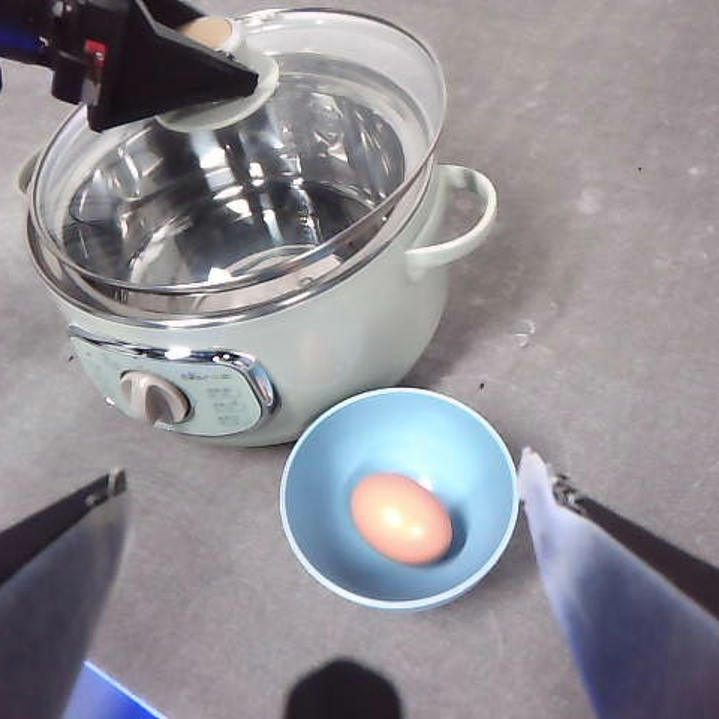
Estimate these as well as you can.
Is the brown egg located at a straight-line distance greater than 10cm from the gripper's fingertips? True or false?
True
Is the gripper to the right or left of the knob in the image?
Right
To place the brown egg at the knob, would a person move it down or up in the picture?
Up
